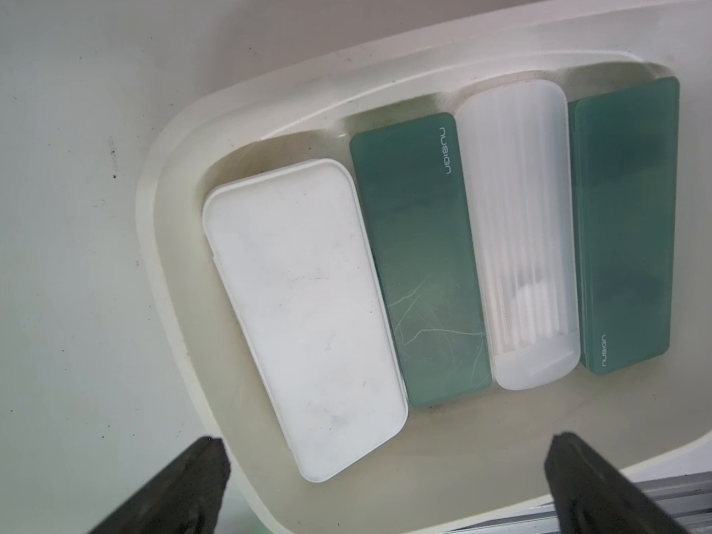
what is distance of pixel (10, 457) to the camera
[inches] A rough figure will do.
Answer:
Pixel (10, 457) lies at roughly 12 inches from the camera.
What distance separates pixel (692, 498) from the camera in inches? A rough figure will do.
Answer:
Looking through the camera, pixel (692, 498) is about 14 inches away.
What's nearer the camera in this picture, pixel (532, 460) or the storage box at (161, 253)?
Answer:
The nearer to the camera, of pixel (532, 460) and the storage box at (161, 253), is the storage box at (161, 253).
Looking at this photo, what's the depth of pixel (457, 163) in inches? A rough figure will do.
Answer:
Relative to the camera, pixel (457, 163) sits at a depth of 8 inches.
Farther one, pixel (313, 64) or pixel (311, 401)?
Answer:
In terms of distance to the camera, between pixel (313, 64) and pixel (311, 401) the larger belongs to pixel (311, 401).
